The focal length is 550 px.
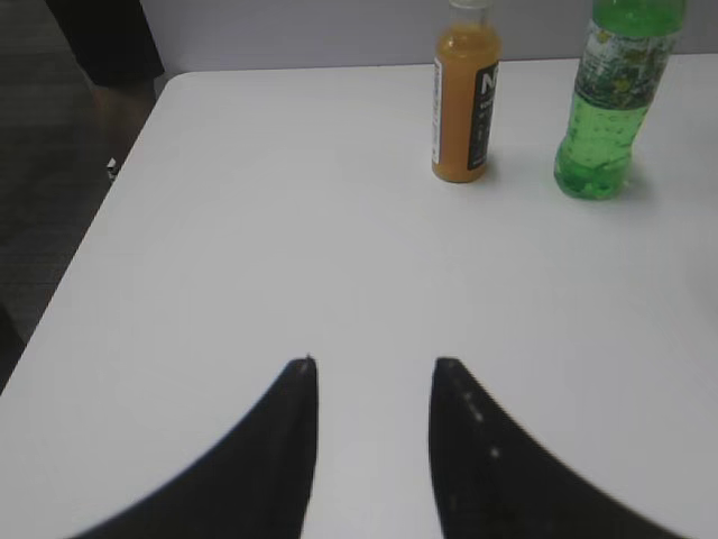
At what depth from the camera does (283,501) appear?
81 mm

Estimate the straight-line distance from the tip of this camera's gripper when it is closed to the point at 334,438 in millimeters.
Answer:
239

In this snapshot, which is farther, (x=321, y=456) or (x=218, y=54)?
(x=218, y=54)

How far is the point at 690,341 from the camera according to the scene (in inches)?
15.15

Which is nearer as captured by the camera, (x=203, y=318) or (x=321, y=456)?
(x=321, y=456)

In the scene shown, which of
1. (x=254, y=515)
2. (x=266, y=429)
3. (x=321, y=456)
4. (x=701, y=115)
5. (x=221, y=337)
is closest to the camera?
(x=254, y=515)

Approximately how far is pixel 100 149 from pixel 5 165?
0.907 feet

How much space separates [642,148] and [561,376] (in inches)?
10.97

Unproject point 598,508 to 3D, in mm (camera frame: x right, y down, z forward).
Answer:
(29, 31, 67)

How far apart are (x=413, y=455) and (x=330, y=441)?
52 millimetres

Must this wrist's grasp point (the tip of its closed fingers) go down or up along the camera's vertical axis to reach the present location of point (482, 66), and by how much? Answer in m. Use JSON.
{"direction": "up", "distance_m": 0.174}

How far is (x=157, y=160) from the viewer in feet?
1.756

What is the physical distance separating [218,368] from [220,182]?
7.86 inches

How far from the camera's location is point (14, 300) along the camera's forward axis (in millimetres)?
1323

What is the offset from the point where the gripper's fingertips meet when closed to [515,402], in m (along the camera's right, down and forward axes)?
(0.096, 0.064, 0.237)

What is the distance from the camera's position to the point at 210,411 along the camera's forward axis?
1.172 ft

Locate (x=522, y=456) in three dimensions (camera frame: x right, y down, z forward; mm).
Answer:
(23, 29, 80)

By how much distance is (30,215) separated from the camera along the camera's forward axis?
1527mm

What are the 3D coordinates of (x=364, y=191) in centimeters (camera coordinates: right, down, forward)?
(0.1, -5.7, 49.9)

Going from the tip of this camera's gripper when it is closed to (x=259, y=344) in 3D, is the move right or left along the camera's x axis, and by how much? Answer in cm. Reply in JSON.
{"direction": "left", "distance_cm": 7.5}

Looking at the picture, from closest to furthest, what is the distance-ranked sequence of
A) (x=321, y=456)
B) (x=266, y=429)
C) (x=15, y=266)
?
(x=266, y=429) < (x=321, y=456) < (x=15, y=266)

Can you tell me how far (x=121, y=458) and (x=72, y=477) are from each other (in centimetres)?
2.8

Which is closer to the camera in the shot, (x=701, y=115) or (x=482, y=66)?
(x=482, y=66)

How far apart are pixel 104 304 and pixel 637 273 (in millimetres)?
407

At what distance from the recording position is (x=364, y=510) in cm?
31.4

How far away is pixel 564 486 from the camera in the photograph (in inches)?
2.85

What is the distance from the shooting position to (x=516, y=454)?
8.1cm
